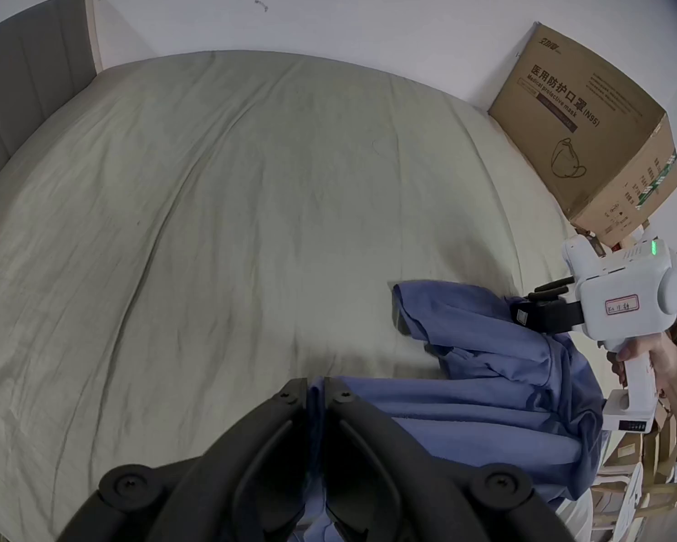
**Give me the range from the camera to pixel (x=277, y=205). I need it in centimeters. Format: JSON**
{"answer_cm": 28.0}

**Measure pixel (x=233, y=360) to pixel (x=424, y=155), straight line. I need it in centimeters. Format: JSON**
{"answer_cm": 44.3}

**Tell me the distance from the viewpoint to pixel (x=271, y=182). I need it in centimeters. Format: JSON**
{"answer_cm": 29.6}

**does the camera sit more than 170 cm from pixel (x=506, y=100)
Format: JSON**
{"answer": false}

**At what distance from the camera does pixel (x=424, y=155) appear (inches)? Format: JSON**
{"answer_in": 16.9}

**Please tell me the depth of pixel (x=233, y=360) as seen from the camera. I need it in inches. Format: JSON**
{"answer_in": 7.5}

